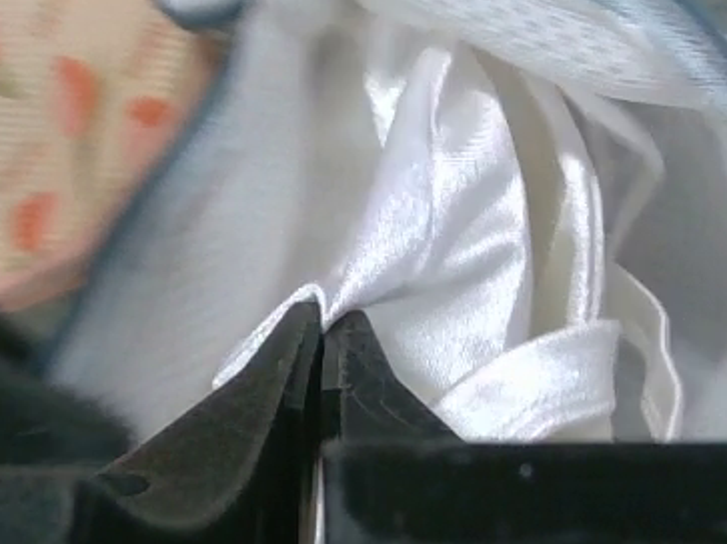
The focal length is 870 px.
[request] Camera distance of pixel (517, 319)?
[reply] 14.9 centimeters
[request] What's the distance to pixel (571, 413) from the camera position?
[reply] 14.3 centimeters
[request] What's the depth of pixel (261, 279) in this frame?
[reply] 18.2 centimeters
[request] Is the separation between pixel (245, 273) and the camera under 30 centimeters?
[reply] yes
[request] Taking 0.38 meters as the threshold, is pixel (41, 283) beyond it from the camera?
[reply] no
